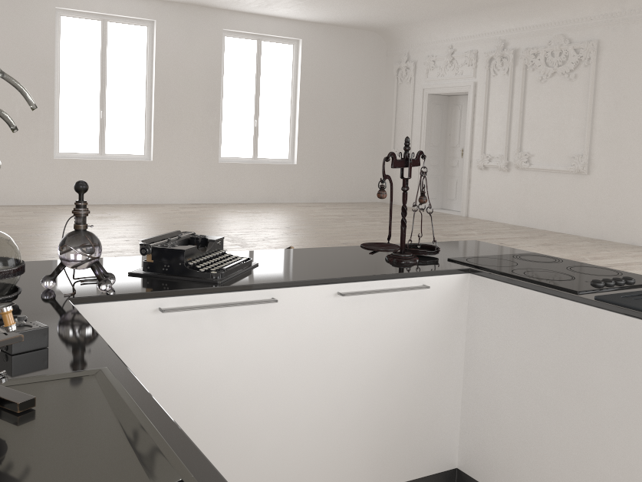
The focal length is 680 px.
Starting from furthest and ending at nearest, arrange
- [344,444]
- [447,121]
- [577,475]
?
[447,121]
[344,444]
[577,475]

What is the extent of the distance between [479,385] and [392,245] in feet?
2.01

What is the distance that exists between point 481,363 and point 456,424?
280mm

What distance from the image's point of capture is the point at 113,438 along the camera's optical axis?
3.38 ft

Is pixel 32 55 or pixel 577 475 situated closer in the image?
pixel 577 475

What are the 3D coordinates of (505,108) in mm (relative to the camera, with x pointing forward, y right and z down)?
(12222, 3351, -2400)

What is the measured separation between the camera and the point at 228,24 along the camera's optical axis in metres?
13.1

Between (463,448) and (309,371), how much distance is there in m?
0.79

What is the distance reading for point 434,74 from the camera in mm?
13833

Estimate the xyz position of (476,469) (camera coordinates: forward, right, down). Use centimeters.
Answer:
(260, 58, 85)

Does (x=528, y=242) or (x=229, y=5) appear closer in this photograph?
(x=528, y=242)

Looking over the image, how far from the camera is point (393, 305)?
2.42m

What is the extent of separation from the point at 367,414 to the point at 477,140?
438 inches

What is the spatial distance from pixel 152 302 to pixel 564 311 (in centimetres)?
130

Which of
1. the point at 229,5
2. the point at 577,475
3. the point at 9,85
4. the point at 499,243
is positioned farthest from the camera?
the point at 229,5

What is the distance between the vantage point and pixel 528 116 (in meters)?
11.8

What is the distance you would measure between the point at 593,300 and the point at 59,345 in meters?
1.55

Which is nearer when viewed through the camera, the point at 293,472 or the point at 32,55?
the point at 293,472

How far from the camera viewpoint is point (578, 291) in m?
2.21

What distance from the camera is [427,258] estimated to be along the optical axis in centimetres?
275

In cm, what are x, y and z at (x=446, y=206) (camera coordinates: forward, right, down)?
(1455, 269, -74)

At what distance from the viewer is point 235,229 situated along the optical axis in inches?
390

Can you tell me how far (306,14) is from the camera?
1313 centimetres
